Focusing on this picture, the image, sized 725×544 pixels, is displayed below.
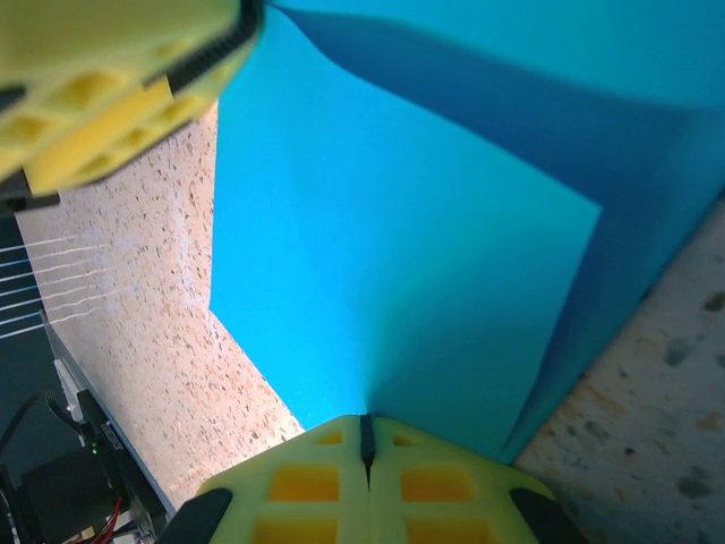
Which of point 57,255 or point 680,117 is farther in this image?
point 57,255

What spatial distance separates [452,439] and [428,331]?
2.0cm

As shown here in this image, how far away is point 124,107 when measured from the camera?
85 mm

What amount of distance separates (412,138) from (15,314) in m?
0.681

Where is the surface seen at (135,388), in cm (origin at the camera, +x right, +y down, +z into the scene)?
(-13.9, 6.8, 26.8)

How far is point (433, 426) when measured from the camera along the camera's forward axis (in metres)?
0.079

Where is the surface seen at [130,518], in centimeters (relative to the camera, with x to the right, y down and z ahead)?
(-20.2, 20.9, 38.0)

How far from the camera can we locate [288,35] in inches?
3.12

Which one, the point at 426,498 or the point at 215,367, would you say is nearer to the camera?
the point at 426,498

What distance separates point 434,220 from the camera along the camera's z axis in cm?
6.7

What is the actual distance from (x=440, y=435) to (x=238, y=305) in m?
0.071

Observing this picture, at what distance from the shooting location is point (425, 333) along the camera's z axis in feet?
0.242

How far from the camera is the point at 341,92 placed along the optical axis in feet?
0.241

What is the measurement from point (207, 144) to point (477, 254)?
8.3cm

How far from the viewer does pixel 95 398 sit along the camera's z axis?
1.386ft

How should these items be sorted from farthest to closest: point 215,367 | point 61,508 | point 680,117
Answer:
point 61,508 > point 215,367 > point 680,117

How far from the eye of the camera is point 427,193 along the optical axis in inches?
2.61

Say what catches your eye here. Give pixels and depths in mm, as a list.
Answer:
- paper [397,261]: 75 mm
